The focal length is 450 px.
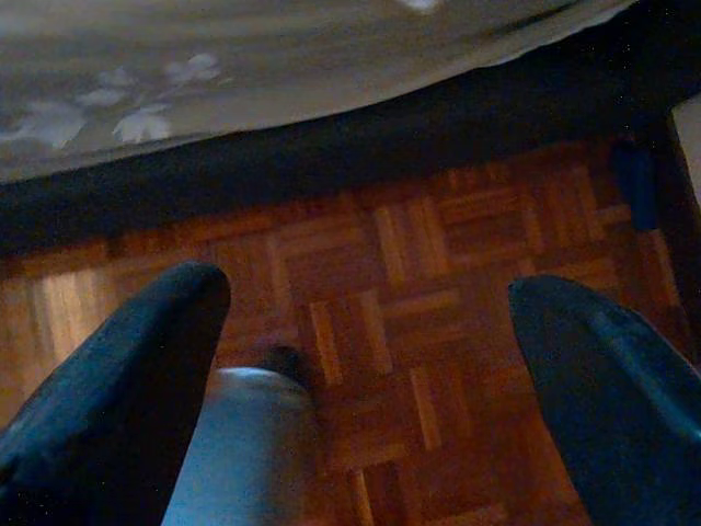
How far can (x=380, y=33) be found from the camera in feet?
1.05

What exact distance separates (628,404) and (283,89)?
0.35m

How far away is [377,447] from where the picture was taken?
676mm

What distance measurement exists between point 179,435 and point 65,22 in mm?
291

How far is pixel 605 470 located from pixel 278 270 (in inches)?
24.54

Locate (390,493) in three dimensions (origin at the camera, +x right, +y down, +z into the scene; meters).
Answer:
(0.062, 0.358, 0.677)

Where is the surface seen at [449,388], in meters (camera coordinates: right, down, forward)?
(0.152, 0.197, 0.678)

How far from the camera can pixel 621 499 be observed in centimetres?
6.7

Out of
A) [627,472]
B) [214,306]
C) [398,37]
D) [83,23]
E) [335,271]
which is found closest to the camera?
[627,472]

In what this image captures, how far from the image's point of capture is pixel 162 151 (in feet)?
1.37

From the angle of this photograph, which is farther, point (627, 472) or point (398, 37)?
point (398, 37)

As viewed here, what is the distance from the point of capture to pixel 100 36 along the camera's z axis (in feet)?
0.90

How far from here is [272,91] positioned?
36.5cm

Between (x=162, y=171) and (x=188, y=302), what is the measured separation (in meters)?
0.40

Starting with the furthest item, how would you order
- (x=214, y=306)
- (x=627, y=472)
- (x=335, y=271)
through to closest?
1. (x=335, y=271)
2. (x=214, y=306)
3. (x=627, y=472)

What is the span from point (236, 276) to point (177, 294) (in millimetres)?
615

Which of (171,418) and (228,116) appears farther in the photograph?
(228,116)

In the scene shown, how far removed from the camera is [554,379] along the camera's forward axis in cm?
8.4

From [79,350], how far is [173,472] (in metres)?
0.03

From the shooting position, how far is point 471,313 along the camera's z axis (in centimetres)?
68.3

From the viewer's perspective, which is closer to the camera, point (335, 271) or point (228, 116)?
point (228, 116)

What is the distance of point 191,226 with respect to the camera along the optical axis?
668mm

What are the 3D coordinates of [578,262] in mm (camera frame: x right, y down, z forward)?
(360, 4, 694)
